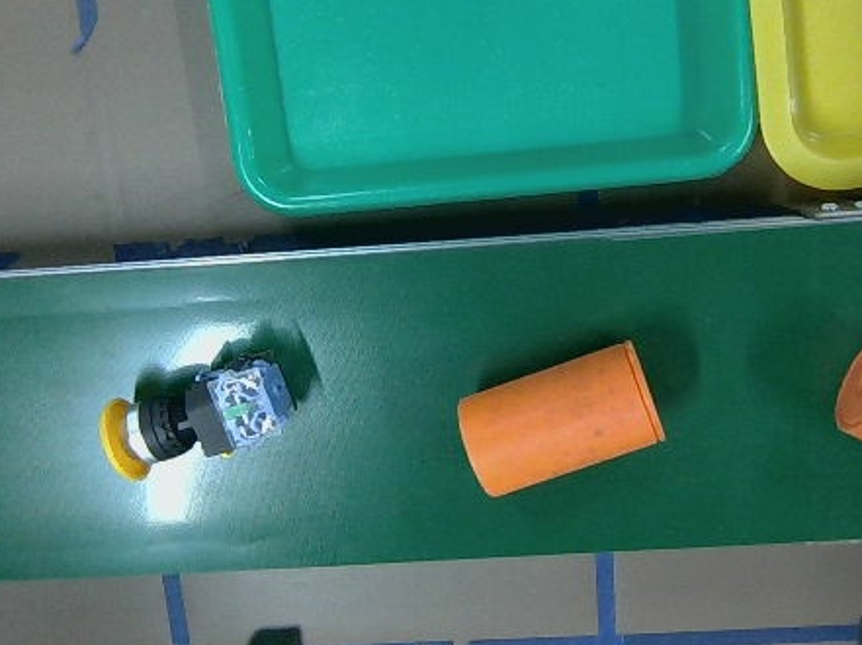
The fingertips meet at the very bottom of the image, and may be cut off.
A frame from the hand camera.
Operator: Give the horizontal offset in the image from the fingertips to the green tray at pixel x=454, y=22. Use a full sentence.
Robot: Lining my fingers up with the green tray at pixel x=454, y=22 takes a sideways move of 0.039 m left.
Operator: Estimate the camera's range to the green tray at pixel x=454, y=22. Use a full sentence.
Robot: The green tray at pixel x=454, y=22 has a depth from the camera of 0.444 m.
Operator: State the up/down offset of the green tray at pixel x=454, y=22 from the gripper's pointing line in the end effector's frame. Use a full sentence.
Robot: To line the gripper up with the green tray at pixel x=454, y=22 in its own frame, it must move 0.168 m up.
